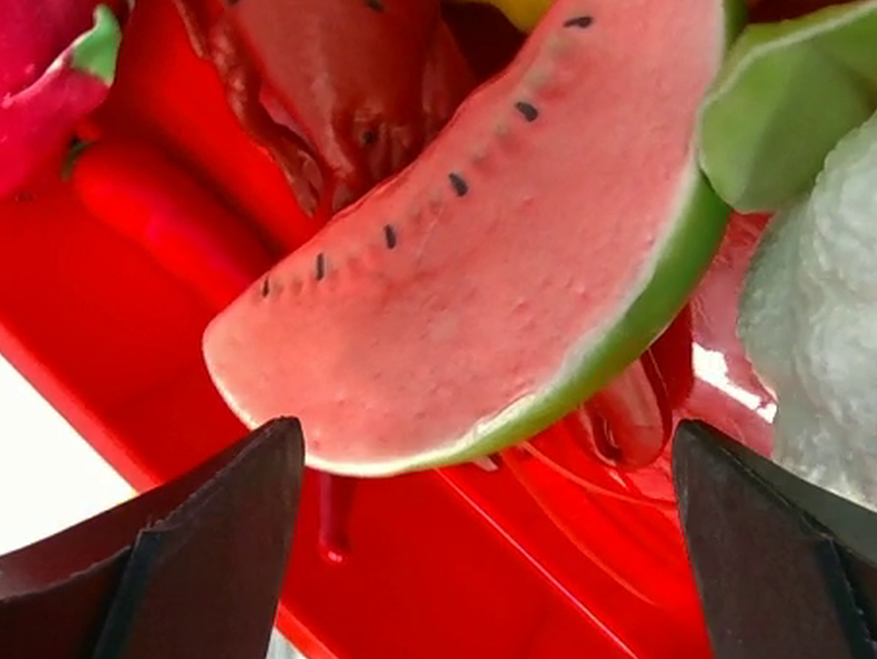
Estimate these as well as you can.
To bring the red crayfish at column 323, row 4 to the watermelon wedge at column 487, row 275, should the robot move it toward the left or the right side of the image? right
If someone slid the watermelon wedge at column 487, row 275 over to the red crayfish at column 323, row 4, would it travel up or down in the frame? up
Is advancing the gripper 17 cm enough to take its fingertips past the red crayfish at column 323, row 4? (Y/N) Y
